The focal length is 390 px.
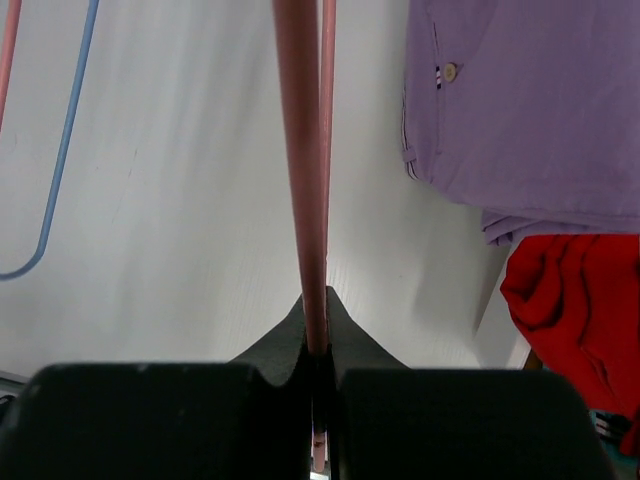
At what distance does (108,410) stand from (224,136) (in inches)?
18.70

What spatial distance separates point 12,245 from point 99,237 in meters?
0.125

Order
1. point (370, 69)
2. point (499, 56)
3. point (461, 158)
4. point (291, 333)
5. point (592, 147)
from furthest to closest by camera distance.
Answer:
point (370, 69), point (461, 158), point (499, 56), point (592, 147), point (291, 333)

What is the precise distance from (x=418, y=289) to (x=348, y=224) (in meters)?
0.112

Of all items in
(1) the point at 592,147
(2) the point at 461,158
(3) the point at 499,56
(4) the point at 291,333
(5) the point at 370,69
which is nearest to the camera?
(4) the point at 291,333

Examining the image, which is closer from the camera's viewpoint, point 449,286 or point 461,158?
point 461,158

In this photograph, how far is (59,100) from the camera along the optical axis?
0.493 metres

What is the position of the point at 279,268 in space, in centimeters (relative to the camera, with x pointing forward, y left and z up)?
(47.3, 5.4, -3.1)

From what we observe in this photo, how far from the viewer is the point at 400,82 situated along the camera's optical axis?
0.447m

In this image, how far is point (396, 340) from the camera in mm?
463

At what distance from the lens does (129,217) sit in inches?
19.30

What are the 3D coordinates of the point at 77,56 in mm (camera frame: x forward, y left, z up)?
(487, 312, 235)

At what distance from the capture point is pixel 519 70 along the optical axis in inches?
8.55

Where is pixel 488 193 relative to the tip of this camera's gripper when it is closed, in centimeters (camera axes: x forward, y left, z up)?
(9.9, -10.6, 4.8)

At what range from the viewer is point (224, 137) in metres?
0.472

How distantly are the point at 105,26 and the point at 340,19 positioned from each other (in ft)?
0.962

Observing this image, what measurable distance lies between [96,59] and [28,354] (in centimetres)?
39.6

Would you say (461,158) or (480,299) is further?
(480,299)

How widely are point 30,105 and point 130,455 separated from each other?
0.624 meters

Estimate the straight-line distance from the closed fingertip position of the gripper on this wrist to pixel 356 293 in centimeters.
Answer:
32.1

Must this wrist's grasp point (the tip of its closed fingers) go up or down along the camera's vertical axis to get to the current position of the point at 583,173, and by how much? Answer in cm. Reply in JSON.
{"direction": "up", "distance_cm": 4.8}

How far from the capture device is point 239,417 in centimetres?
3.3

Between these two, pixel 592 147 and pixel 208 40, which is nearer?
pixel 592 147

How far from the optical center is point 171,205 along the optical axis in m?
0.484

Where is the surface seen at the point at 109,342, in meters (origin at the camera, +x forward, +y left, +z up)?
(0.503, 0.279, -0.129)

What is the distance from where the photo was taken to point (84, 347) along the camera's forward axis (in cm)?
50.7

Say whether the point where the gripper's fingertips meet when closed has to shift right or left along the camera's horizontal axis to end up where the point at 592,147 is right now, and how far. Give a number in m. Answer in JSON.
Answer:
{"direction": "right", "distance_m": 0.118}
